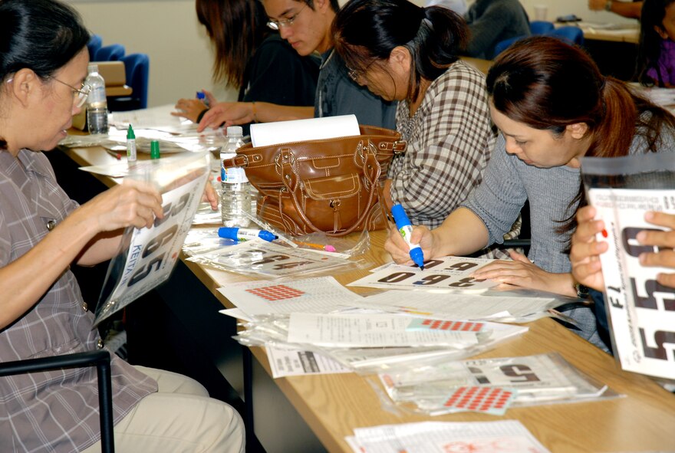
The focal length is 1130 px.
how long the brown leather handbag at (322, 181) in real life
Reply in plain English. The real-world length of the brown leather handbag at (322, 181) comes to approximately 1.1 feet.
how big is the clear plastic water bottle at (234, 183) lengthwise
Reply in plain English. Along its longest axis, the clear plastic water bottle at (234, 183) measures 0.7 feet.
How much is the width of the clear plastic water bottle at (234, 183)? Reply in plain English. To grasp the clear plastic water bottle at (234, 183), the gripper must open about 0.2 feet.
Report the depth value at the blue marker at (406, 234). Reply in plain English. The distance between the lens and the blue marker at (406, 234) is 6.6 feet.
